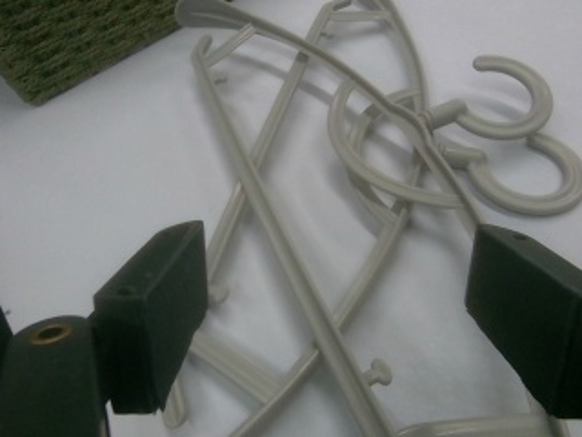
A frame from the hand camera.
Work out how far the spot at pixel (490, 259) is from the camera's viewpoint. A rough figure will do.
9 cm from the camera.
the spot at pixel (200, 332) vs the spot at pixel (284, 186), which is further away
The spot at pixel (284, 186) sits farther back.
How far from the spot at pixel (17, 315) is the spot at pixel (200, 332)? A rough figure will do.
They're about 11 cm apart.
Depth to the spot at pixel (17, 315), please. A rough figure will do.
The depth is 21 cm.
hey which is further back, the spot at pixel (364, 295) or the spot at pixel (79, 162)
The spot at pixel (79, 162) is further away.
